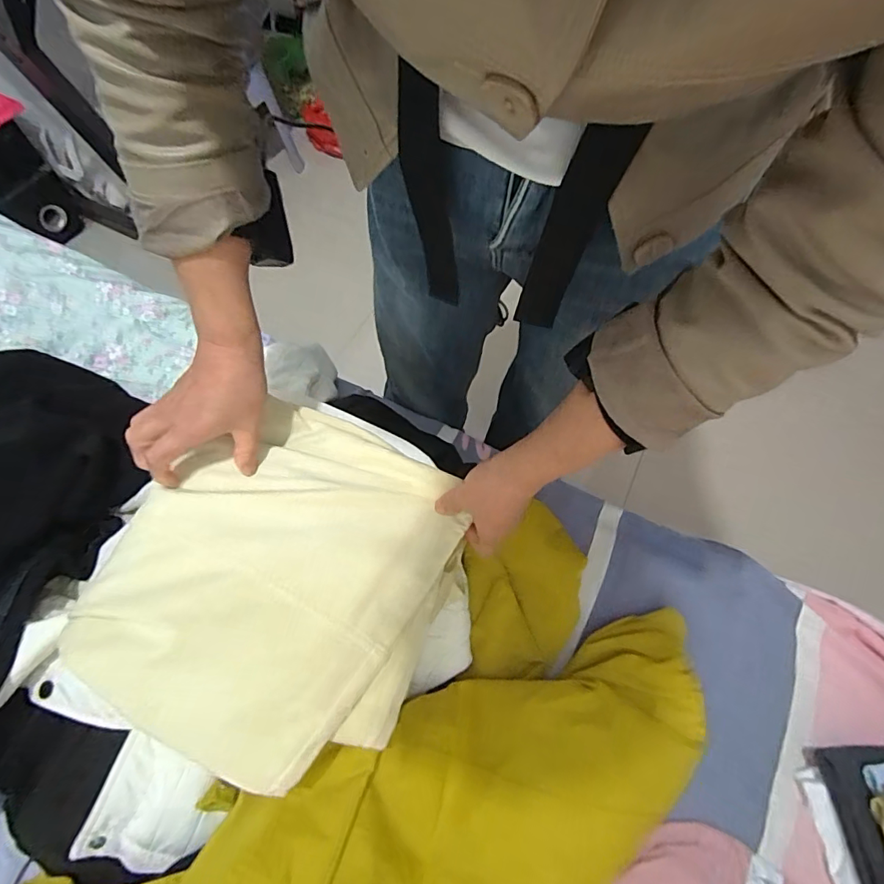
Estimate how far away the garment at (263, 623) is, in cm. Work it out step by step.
Endpoints: (381, 429), (179, 754)
Real span ≈ 31.5 cm
Span in the image = √((381 − 179)² + (754 − 429)²) = 383 px
Focal length ≈ 490 px
Distance = focal length × real span ÷ span in the image = 490 × 31.5 ÷ 383 = 40.3 cm
